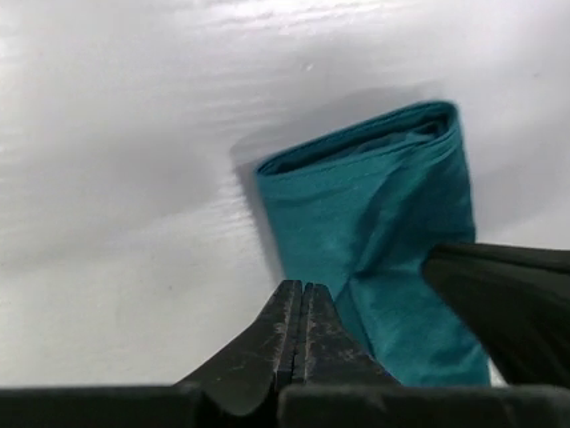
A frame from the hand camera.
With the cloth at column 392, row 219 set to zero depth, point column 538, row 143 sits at four centimetres.
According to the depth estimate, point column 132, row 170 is seventeen centimetres from the camera.
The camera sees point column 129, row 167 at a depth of seventeen centimetres.
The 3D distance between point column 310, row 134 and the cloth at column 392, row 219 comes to four centimetres.
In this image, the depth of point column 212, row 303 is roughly twenty centimetres.
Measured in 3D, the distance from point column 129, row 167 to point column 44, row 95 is three centimetres.
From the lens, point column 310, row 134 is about nineteen centimetres away.
